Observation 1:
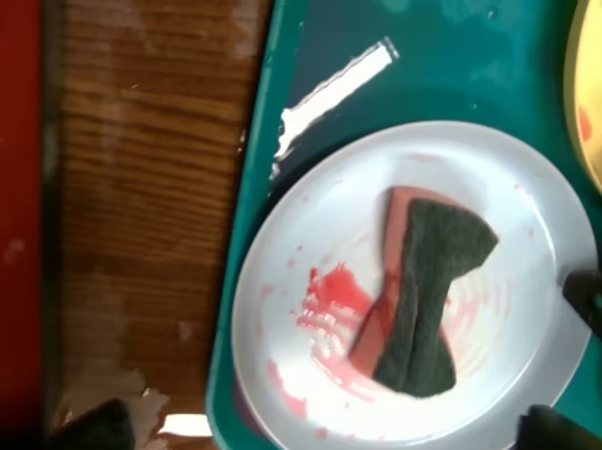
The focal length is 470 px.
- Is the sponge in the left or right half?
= right
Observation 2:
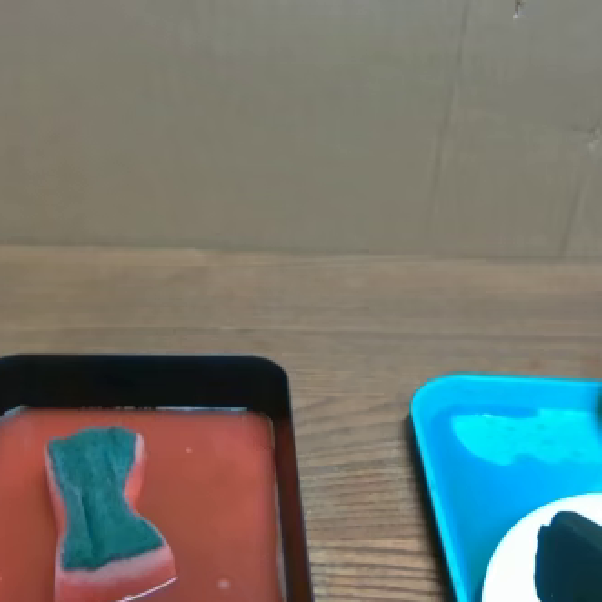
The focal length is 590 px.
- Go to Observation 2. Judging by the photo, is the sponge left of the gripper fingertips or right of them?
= left
